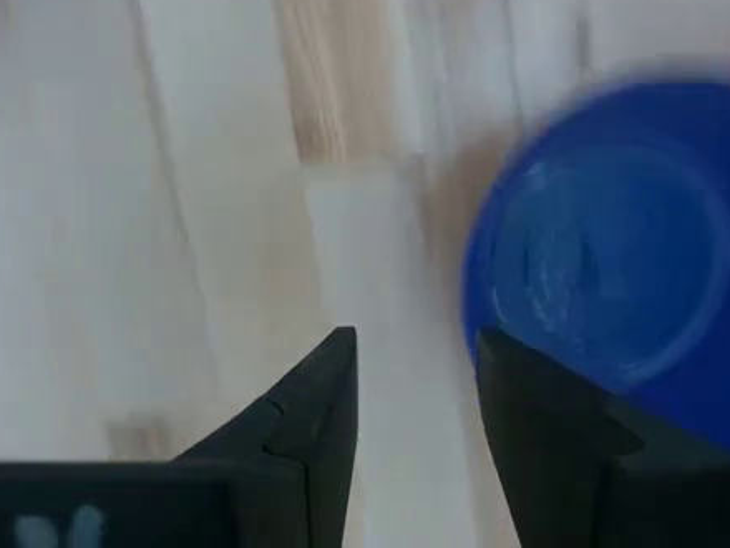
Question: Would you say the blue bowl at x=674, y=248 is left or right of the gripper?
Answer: Right.

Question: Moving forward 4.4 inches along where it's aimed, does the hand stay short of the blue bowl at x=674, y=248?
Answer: No.

